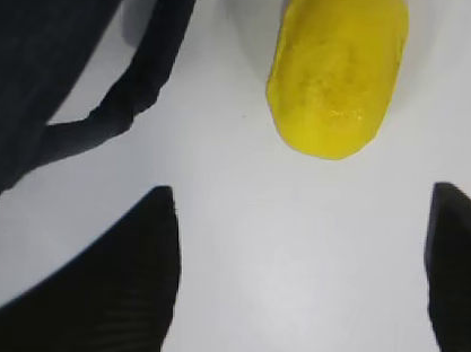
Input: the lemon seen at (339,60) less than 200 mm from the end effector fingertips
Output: Yes.
